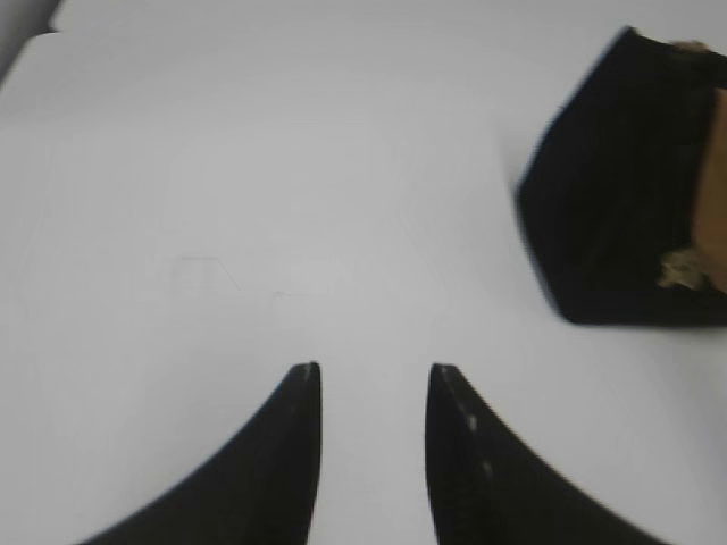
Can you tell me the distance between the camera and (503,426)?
3.49 inches

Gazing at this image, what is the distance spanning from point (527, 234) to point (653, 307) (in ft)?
0.34

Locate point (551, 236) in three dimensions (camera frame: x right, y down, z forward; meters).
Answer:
(0.136, -0.015, 0.413)

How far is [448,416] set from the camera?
9.5 cm

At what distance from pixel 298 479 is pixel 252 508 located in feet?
0.08

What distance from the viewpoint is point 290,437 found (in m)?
0.09

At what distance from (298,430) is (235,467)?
0.045 feet

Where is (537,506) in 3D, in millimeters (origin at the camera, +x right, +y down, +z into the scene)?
(21, 31, 69)

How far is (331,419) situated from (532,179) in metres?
0.25

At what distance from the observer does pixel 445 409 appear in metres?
0.10

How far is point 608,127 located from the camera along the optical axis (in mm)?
358

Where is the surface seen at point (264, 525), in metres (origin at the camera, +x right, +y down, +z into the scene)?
(-0.012, 0.031, 0.066)

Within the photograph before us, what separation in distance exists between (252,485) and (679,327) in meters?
0.40

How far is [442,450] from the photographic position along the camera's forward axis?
0.324 ft

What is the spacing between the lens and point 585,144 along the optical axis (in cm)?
37.8

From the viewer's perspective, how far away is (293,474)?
0.282ft

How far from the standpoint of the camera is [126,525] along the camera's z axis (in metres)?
0.07
